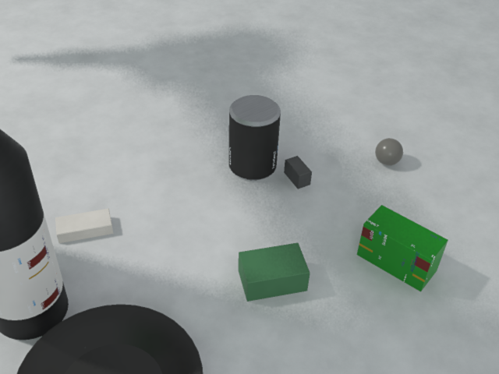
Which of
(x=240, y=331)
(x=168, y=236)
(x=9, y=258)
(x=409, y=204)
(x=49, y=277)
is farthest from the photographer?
(x=409, y=204)

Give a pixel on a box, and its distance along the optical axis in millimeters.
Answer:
(401, 247), 774 millimeters

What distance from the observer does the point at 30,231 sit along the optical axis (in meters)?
0.63

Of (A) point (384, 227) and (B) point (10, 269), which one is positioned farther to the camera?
(A) point (384, 227)

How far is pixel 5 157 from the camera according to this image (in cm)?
57.9

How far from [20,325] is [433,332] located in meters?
0.48

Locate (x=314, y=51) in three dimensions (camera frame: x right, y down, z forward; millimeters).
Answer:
(128, -267, 1220)

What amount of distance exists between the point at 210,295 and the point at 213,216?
0.14 meters

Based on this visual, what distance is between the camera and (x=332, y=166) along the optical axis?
96.9 cm

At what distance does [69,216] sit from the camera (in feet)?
2.78

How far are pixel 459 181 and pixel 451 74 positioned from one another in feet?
1.00

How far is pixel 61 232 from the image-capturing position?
0.83 meters

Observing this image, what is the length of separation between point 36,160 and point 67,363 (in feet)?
1.23

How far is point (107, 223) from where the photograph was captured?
0.84m

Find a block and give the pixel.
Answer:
[83,225]

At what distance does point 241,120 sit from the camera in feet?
2.85

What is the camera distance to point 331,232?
2.841 feet

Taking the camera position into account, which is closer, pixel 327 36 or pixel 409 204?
pixel 409 204

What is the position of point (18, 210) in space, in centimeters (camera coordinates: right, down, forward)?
(-22.5, 2.3, 60.5)
